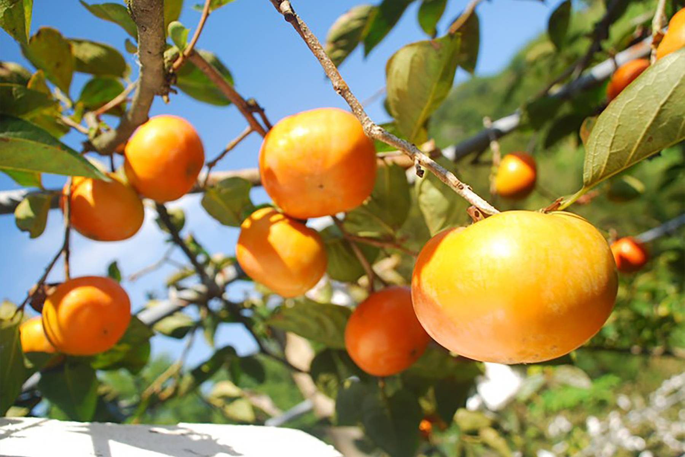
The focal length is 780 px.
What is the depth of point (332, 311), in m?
0.543
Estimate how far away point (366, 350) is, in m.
0.476
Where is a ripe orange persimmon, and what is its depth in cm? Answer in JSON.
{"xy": [514, 287], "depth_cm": 32.0}
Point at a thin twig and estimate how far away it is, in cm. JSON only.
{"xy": [227, 90], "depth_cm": 46.3}
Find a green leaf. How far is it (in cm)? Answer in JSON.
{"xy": [420, 81], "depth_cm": 47.6}
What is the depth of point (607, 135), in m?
0.360
